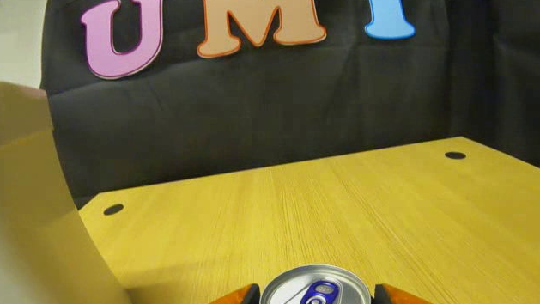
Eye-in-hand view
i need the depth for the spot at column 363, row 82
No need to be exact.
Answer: 70 centimetres
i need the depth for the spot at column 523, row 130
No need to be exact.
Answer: 51 centimetres
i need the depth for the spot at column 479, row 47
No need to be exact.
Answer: 60 centimetres
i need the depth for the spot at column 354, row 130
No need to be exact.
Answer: 76 centimetres
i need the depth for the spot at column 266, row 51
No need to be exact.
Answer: 68 centimetres
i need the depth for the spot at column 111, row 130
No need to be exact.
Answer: 72 centimetres
